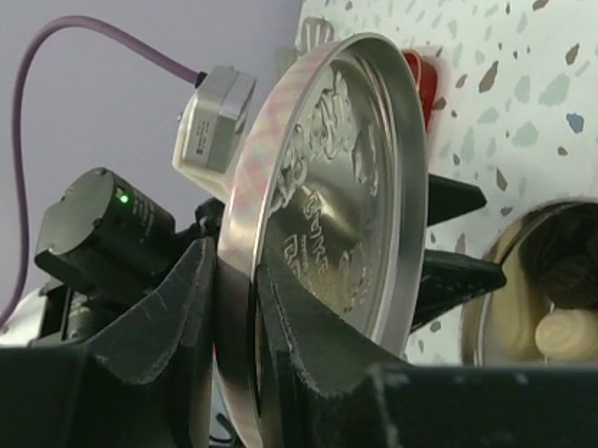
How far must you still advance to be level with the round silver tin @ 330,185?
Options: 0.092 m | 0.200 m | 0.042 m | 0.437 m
0.042 m
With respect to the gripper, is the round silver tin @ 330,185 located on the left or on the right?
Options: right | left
right
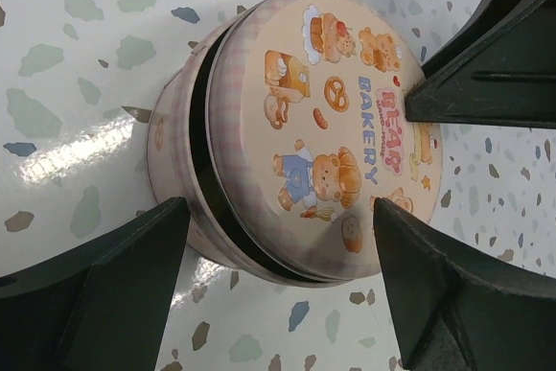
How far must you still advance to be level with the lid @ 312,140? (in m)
0.020 m
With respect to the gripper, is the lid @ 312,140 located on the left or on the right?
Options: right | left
right
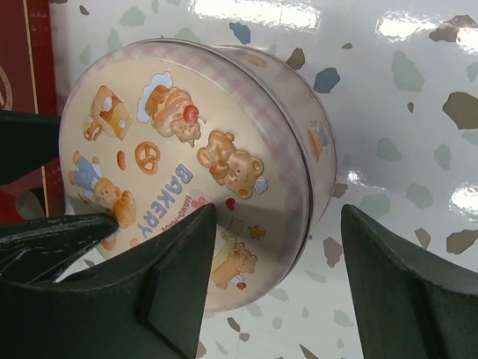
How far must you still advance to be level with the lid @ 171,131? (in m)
0.024 m
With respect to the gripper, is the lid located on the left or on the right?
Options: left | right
left
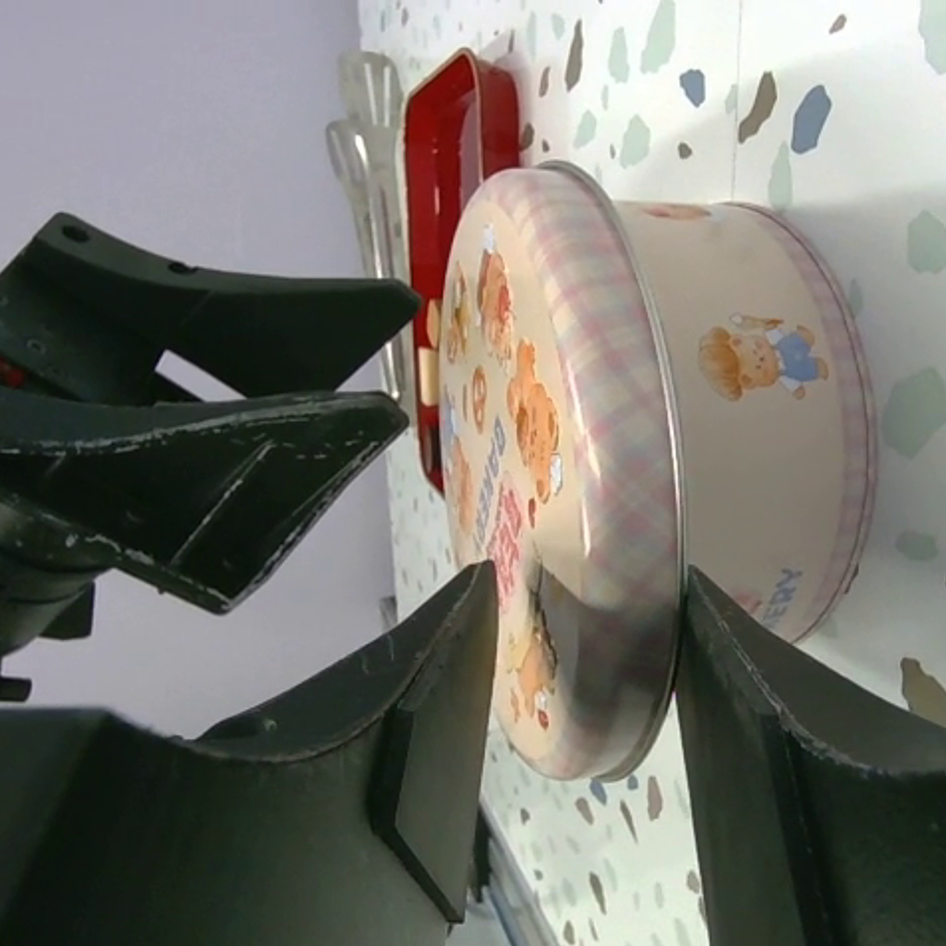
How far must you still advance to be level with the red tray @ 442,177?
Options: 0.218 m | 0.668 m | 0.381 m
0.381 m
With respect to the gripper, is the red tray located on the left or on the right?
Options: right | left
left
